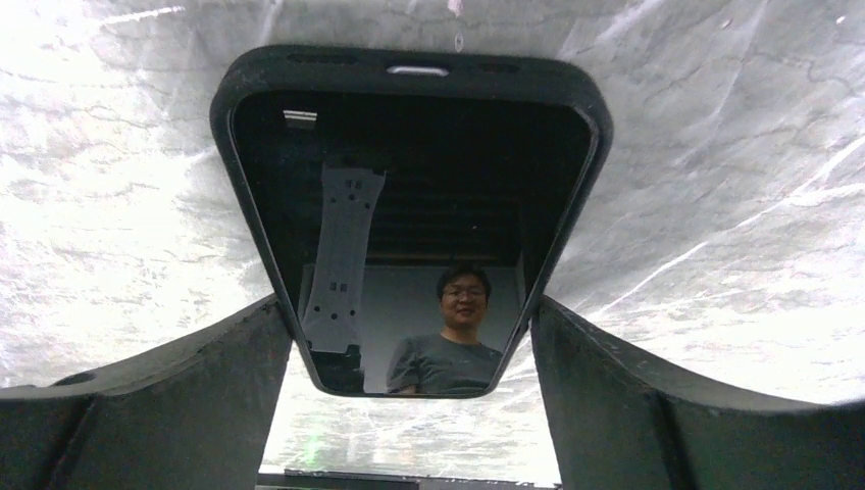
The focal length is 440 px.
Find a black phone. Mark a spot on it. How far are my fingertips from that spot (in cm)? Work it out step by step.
Where the fingertips would meet: at (413, 299), depth ~ 14.9 cm
Black phone: at (412, 160), depth ~ 9.2 cm
Ahead = object depth - fingertip depth = 9.2 - 14.9 = -5.7 cm
Right of the fingertips ~ 0.2 cm
Down from the fingertips ~ -3.5 cm
Distance = sqrt(ahead**2 + right**2 + down**2) = sqrt((-5.7)**2 + 0.2**2 + (-3.5)**2) = 6.7 cm
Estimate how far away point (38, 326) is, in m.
0.171
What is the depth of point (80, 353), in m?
0.192
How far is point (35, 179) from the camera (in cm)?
10.9
